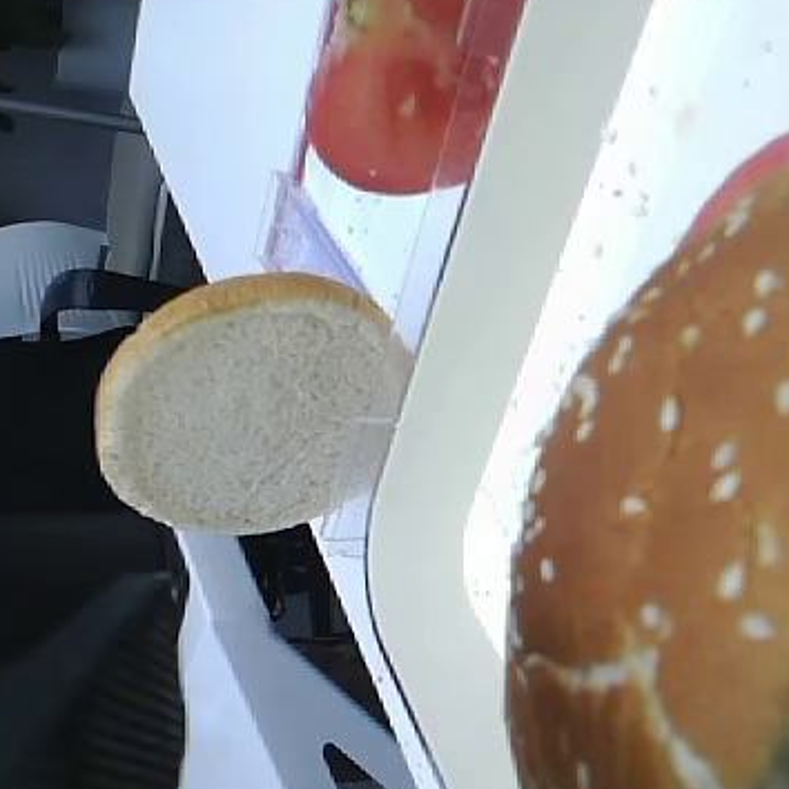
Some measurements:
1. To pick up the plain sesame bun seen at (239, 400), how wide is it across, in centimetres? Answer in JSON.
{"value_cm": 7.4}
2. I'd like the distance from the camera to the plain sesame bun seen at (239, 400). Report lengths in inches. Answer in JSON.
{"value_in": 11.2}
